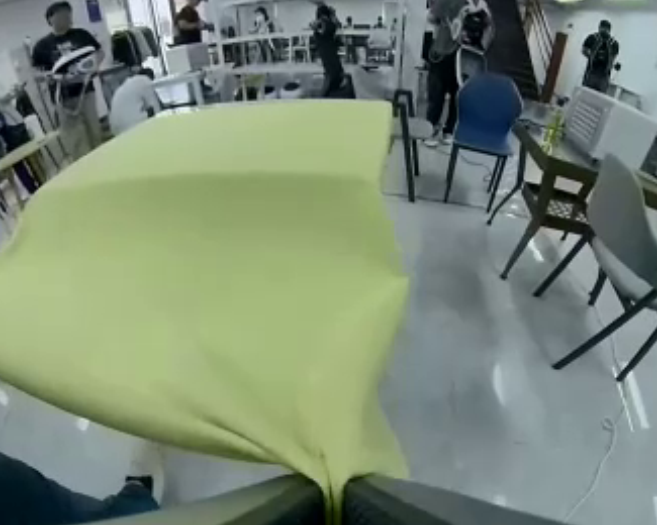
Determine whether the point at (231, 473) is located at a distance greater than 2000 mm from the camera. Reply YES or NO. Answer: NO
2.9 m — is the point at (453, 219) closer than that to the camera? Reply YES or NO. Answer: YES
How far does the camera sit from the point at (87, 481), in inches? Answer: Approximately 34.9 in.
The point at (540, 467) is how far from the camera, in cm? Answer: About 91.4 cm from the camera.
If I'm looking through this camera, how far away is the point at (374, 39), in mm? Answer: 3886 mm from the camera.
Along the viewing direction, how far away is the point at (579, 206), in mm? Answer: The depth is 1676 mm.
